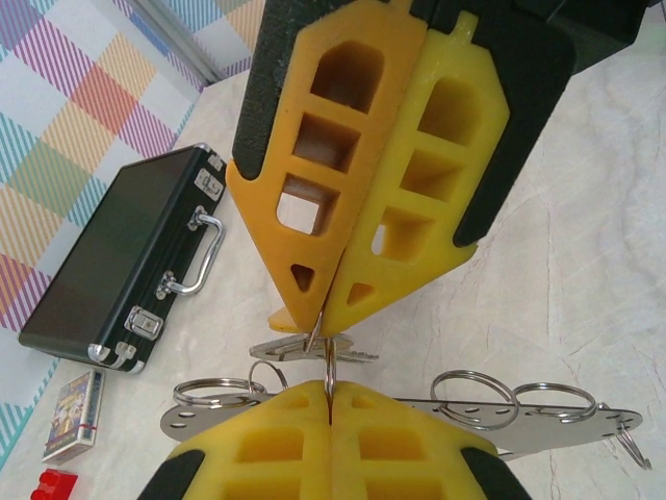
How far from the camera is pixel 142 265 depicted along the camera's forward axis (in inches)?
18.14

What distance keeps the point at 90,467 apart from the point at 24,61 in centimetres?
57.6

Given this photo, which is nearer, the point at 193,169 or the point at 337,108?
the point at 337,108

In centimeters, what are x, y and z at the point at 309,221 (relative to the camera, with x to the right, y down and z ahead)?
(-1.9, -3.2, 44.2)

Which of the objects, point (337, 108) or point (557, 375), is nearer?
point (337, 108)

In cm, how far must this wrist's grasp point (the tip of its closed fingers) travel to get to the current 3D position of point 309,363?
26.6

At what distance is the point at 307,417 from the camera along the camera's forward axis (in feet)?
0.244

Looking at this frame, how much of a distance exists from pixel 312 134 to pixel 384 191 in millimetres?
17

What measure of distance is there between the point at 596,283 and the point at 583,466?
113 millimetres

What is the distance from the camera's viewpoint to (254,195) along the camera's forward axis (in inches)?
3.01

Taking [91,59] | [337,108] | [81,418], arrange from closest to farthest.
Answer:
[337,108] → [81,418] → [91,59]

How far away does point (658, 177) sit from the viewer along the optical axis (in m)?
0.281

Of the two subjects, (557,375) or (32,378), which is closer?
(557,375)

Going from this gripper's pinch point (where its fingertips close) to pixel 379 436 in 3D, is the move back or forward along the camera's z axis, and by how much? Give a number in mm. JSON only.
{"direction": "back", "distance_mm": 20}

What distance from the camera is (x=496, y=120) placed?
7.3 cm

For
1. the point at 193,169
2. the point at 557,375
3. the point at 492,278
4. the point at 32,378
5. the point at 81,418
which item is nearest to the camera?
the point at 557,375

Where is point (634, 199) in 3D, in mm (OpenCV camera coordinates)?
(214, -36, 282)

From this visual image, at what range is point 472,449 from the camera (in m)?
0.063

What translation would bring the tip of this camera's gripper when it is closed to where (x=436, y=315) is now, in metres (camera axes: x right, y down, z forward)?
(0.083, 0.014, 0.221)

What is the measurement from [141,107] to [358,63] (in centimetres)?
80.5

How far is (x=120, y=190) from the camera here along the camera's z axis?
602 mm

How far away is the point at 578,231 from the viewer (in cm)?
29.1

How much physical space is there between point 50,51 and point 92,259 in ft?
1.200

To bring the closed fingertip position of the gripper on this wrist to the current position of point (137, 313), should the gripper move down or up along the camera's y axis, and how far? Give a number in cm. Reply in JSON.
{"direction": "down", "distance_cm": 3.2}

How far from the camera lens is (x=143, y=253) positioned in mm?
468

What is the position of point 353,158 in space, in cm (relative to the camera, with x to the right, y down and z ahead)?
(0.5, -1.7, 7.3)

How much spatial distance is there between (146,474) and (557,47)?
448mm
